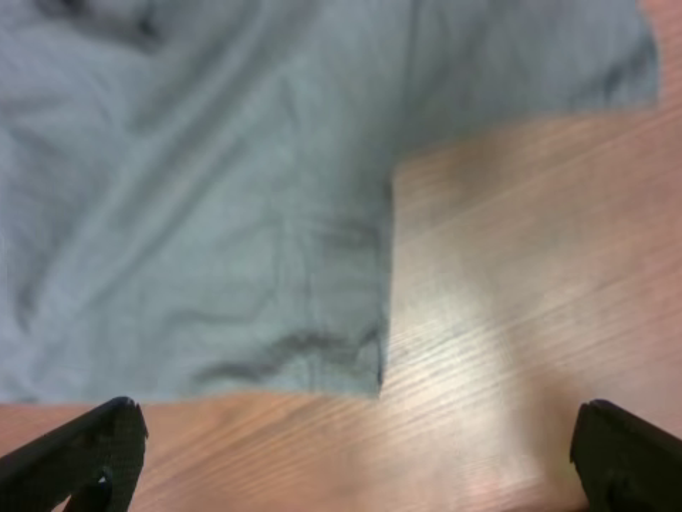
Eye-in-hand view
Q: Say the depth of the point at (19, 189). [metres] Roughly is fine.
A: Close to 0.34 metres.
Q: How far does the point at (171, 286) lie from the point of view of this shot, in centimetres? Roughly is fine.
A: The depth is 35 centimetres.
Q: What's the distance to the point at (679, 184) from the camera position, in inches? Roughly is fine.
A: It's roughly 11 inches from the lens.
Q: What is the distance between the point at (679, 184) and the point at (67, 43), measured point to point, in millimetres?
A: Estimated: 388 millimetres.
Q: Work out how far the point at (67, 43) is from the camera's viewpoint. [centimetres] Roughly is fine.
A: I'd say 29 centimetres.
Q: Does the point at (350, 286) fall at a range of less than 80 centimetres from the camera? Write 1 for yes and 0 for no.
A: 1
